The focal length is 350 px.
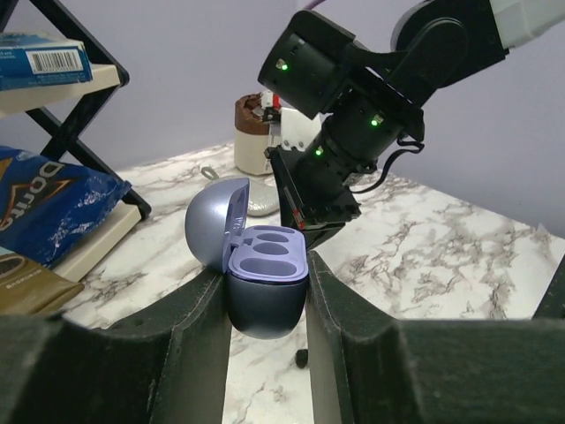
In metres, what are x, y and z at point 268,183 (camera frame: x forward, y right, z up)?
(0.689, -0.032, 0.065)

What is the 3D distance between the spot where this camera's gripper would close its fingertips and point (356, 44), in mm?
192

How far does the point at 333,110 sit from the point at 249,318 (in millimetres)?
228

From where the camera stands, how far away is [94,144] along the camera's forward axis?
66.2cm

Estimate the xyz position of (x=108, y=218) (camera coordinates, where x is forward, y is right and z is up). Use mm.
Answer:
(486, -250, -3)

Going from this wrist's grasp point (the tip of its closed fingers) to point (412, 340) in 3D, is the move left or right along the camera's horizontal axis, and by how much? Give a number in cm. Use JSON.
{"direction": "right", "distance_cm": 1.9}

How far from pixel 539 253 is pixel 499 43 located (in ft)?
1.429

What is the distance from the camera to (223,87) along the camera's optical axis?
81.0cm

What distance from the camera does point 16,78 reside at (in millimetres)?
283

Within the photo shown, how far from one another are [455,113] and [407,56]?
51.4 centimetres

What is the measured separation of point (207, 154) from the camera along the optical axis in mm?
804

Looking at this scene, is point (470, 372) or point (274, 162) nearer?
point (470, 372)

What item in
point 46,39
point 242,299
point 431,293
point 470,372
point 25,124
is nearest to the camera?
point 470,372

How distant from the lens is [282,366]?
34.5 cm

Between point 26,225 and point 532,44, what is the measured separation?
788 mm

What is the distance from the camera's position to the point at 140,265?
0.460 meters

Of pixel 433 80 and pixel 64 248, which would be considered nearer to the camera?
pixel 433 80

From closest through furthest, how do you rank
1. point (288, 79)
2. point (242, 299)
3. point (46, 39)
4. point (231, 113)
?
point (242, 299) → point (288, 79) → point (46, 39) → point (231, 113)

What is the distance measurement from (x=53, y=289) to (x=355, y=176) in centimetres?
31.5

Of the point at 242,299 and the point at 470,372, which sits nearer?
the point at 470,372

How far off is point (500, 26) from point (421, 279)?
0.326m

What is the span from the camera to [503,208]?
67.2 centimetres

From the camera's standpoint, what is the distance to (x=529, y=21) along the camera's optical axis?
0.221m

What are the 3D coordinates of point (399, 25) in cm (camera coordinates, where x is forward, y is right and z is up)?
(24.9, 8.3, 13.9)

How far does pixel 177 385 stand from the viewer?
2.64 inches

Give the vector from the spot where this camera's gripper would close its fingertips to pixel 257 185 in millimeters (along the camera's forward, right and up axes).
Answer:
(495, -45, 77)

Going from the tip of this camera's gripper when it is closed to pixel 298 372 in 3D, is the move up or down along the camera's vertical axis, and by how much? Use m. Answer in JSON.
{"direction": "down", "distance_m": 0.135}
